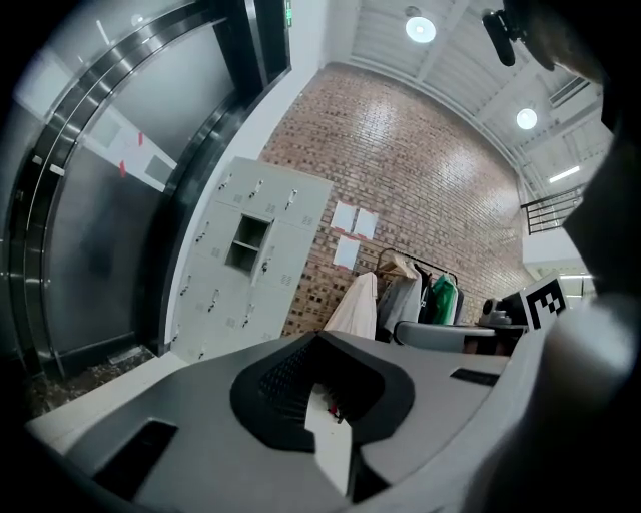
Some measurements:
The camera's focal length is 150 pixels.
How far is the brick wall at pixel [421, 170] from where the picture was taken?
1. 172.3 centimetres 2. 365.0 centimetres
1

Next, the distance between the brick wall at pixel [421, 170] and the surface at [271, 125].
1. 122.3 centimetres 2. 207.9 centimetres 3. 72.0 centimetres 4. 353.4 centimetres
2

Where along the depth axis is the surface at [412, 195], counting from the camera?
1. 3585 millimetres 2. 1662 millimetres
2

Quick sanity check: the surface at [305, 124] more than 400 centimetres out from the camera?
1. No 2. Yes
1

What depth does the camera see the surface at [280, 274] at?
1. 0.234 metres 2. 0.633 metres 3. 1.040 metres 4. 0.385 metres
3

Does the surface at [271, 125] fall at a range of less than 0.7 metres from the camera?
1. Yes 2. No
2

